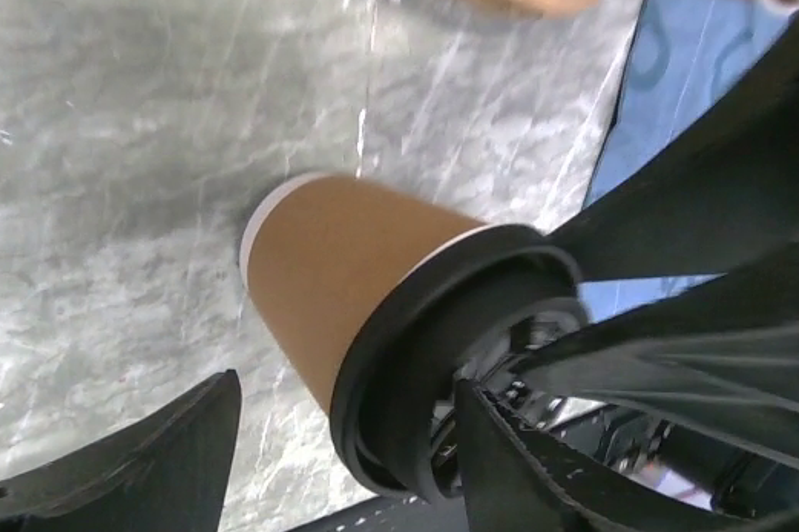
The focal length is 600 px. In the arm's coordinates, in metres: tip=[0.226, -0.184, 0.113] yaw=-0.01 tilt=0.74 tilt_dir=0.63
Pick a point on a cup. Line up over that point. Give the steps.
Cup: pixel (341, 261)
Going straight down, the gripper lands at: (338, 383)
Gap right in the image ≈ 0.019 m
Gap up in the image ≈ 0.020 m
Image right, in the arm's axes = (cos(yaw), sin(yaw)) = (cos(-0.01), sin(-0.01)) = (1.000, -0.010)
Image up, in the arm's axes = (-sin(yaw), cos(yaw)) = (0.010, 1.000)
Move = gap right × image right + gap up × image up = 0.019 × (1.000, -0.010) + 0.020 × (0.010, 1.000) = (0.019, 0.020) m
Target = tip + move = (0.226, -0.184) + (0.019, 0.020) = (0.245, -0.164) m
Length of the move = √(0.019² + 0.020²) = 0.028 m
Lined up to begin with (within 0.02 m)? 0.028 ≥ 0.02, so no
